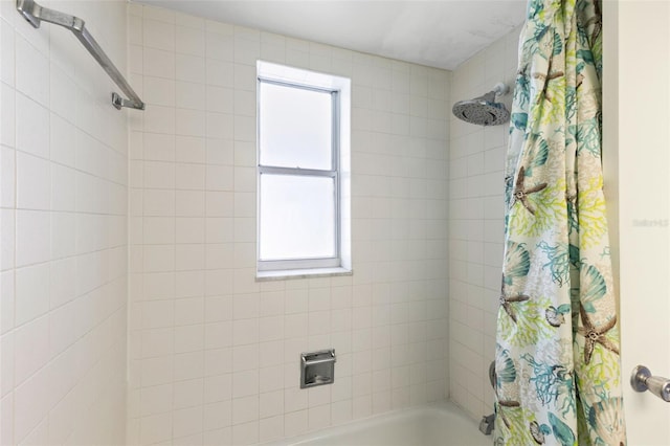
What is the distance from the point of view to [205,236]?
4.87ft

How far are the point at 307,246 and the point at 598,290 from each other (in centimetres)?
136

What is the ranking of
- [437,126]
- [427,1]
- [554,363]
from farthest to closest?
[437,126] > [427,1] > [554,363]

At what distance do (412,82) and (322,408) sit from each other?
6.49ft

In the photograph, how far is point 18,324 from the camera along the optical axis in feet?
2.12

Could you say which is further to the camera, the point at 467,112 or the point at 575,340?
the point at 467,112

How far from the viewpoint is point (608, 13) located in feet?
2.73

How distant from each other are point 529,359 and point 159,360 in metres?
1.51

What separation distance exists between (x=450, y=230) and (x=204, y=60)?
5.50ft

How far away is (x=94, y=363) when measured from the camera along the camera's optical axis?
1.04 meters

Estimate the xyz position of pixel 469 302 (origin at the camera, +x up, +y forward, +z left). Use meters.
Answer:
(-0.46, 1.79, -0.79)

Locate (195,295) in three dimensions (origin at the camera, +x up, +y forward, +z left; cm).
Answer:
(-35, 147, 67)

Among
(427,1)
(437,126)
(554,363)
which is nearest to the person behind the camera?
(554,363)

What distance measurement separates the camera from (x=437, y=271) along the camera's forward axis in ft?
6.32

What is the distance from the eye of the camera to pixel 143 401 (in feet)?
4.59

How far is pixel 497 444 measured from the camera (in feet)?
3.28

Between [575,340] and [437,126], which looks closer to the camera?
[575,340]

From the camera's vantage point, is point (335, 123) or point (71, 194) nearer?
point (71, 194)

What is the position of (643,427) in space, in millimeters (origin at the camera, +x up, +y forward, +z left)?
(-568, 845, -856)

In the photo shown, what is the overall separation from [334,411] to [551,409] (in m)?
1.19

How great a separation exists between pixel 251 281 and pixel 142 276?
49 centimetres

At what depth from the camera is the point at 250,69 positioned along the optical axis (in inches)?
61.3

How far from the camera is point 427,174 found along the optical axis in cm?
190
